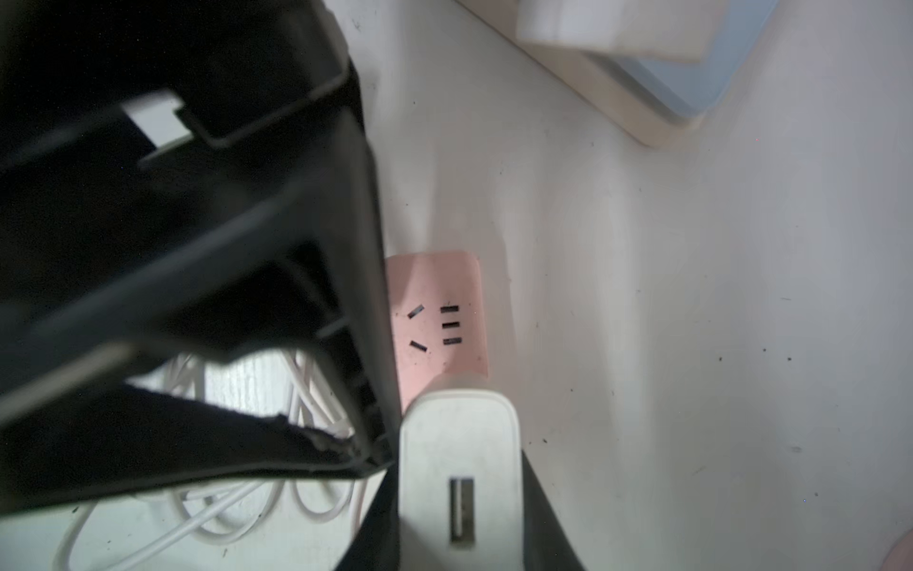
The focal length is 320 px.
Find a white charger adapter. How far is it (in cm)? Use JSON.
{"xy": [459, 445], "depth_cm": 6.3}
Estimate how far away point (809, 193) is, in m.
0.177
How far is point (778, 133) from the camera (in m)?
0.175
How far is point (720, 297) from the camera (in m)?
0.171
